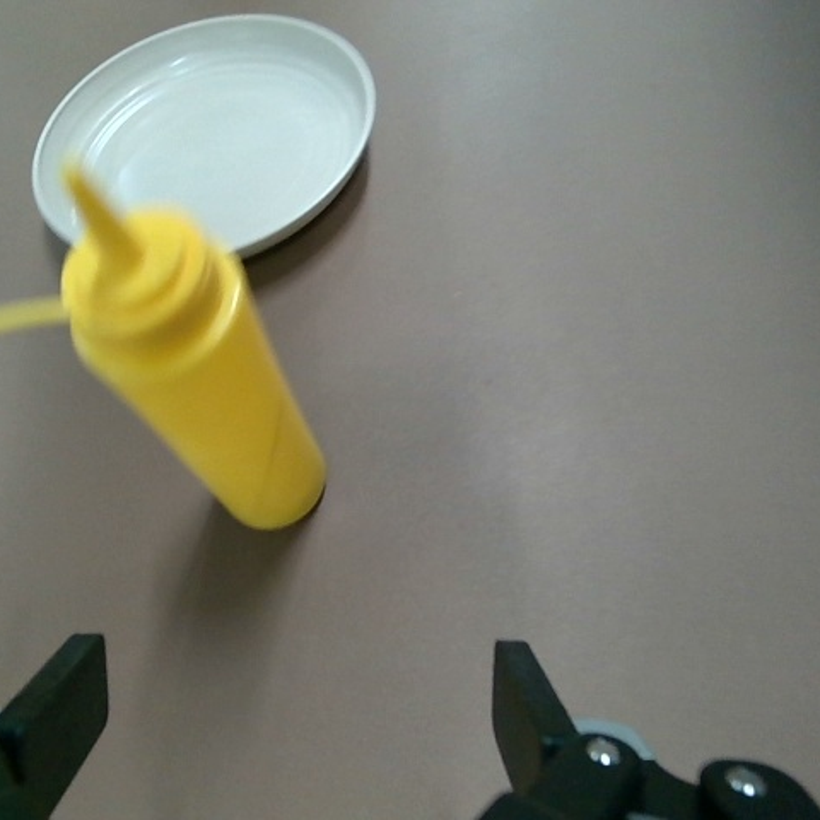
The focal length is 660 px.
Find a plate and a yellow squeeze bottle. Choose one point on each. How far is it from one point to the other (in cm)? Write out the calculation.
Plate: at (233, 120), depth ~ 39.5 cm
Yellow squeeze bottle: at (161, 308), depth ~ 15.1 cm
Difference across the image ~ 15.4 cm
Depth difference = 39.5 - 15.1 = 24.4 cm
Distance = sqrt(difference across the image**2 + depth difference**2) = sqrt(15.4**2 + 24.4**2) = 28.9 cm
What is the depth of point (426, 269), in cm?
32.9
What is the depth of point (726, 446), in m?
0.265
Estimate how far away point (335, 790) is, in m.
0.228
